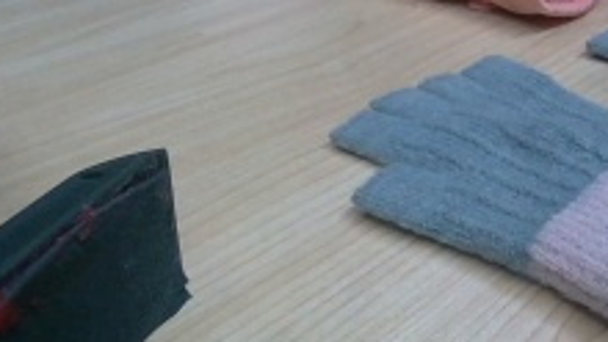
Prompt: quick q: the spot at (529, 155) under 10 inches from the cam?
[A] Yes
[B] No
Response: [A]

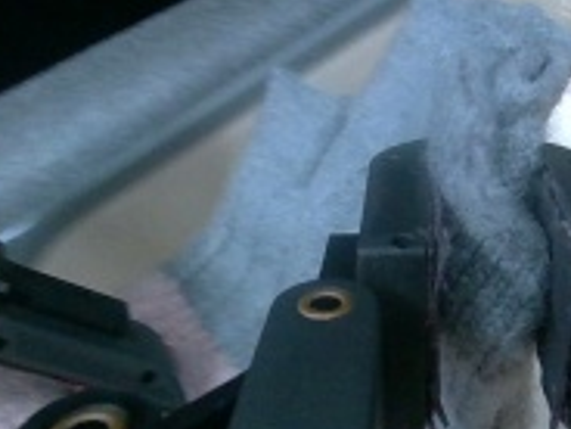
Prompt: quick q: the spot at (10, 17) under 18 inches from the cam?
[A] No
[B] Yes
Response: [A]

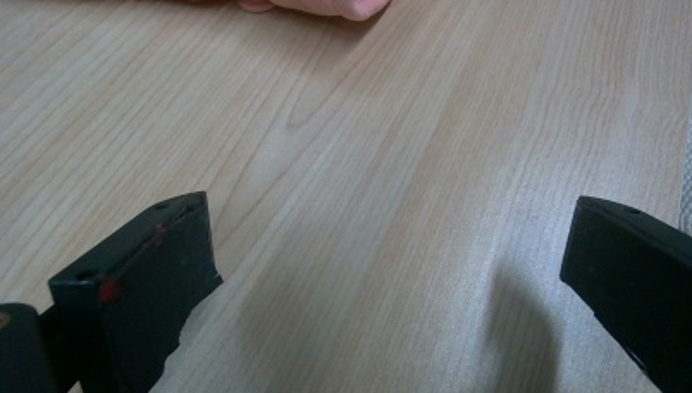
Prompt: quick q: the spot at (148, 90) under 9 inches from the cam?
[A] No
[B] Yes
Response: [B]

